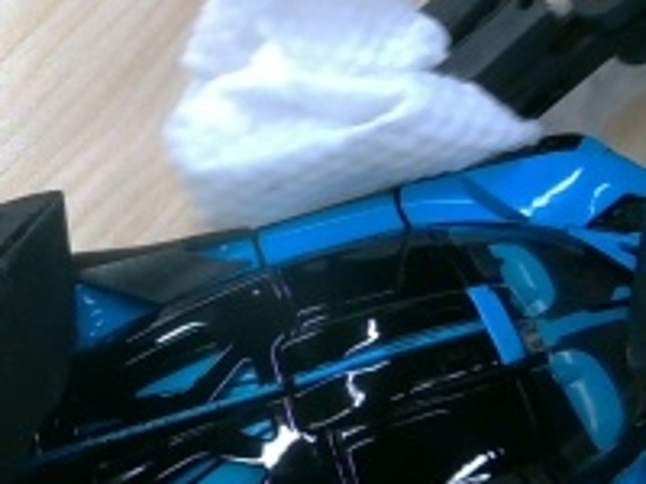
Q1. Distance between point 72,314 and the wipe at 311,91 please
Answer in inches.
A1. 1.9 inches

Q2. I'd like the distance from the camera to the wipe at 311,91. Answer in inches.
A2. 4.3 inches

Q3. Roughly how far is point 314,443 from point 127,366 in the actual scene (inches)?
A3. 1.0 inches

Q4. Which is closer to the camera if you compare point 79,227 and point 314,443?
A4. point 314,443

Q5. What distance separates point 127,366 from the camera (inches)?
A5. 3.4 inches

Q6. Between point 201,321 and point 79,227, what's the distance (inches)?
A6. 2.0 inches

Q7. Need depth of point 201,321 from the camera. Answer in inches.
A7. 3.8 inches

